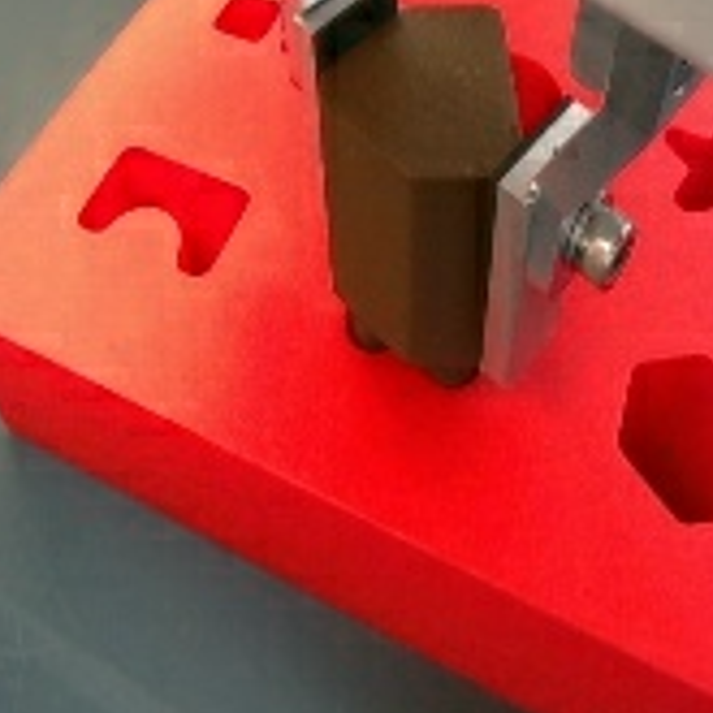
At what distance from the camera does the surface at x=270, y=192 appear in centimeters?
18.8cm.
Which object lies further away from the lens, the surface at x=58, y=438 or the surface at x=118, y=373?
The surface at x=58, y=438.
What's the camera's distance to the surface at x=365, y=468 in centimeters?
14.7cm.
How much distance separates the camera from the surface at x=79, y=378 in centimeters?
16.6cm.
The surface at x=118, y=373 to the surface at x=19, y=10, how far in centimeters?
21.7cm.
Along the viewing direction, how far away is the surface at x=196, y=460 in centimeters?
16.4cm.
